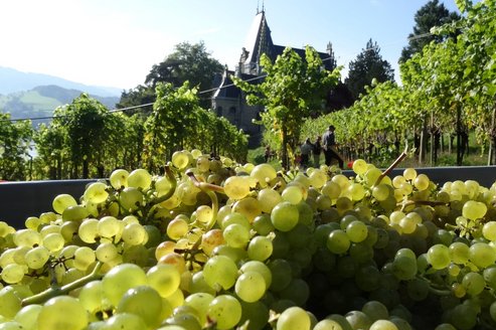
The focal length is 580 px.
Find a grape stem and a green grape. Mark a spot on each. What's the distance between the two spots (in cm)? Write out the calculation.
Grape stem: at (64, 288), depth ≈ 18.4 cm
Green grape: at (59, 319), depth ≈ 17.8 cm
Gap across the image ≈ 0.9 cm
Depth gap = 18.4 - 17.8 = 0.6 cm
Total distance = √(gap across the image² + depth gap²) = √(0.9² + 0.6²) = 1.1 cm
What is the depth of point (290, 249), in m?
0.190
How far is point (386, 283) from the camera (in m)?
0.191
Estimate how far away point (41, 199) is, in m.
0.228
